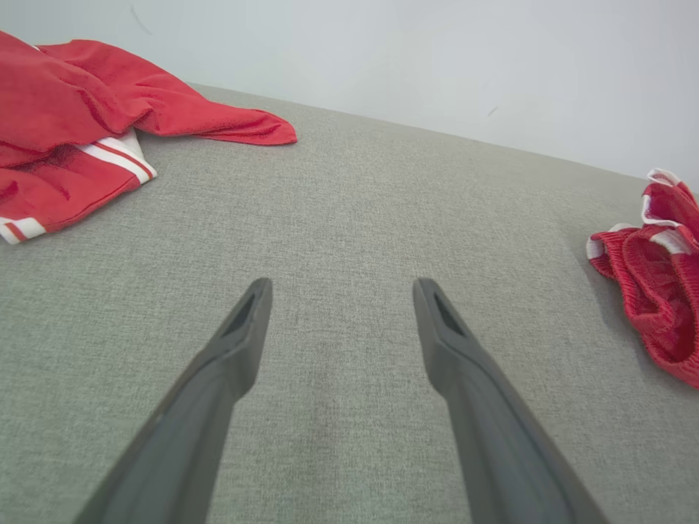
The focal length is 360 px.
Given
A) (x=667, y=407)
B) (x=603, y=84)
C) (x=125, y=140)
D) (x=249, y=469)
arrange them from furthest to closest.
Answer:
(x=603, y=84) → (x=125, y=140) → (x=667, y=407) → (x=249, y=469)

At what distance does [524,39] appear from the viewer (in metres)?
0.524

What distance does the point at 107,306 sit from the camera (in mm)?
169

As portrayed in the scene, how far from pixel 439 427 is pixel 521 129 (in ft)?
1.993

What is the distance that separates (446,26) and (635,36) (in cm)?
30.1

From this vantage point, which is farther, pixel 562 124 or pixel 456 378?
pixel 562 124

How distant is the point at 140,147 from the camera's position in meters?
0.248

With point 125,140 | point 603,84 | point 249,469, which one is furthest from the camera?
point 603,84

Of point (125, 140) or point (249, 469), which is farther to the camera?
point (125, 140)

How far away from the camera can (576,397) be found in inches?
7.89

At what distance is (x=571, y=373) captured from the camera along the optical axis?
209 millimetres

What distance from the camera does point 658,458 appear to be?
19.1 centimetres

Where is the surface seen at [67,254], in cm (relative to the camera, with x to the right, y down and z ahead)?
(-15.1, -0.4, 18.2)

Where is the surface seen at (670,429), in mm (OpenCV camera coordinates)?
(185, 97, 204)

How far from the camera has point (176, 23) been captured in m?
0.479

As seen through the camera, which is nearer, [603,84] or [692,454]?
[692,454]

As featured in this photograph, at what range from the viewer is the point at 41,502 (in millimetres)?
123

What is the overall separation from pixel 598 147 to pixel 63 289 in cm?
80.8

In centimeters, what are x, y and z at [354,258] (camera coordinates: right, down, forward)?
(0.3, -0.2, 22.4)

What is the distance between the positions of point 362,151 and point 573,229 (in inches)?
7.76

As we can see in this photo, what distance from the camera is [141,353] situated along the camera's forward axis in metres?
0.161

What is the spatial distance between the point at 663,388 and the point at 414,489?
180 millimetres

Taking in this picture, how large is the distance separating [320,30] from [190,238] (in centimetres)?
43.7
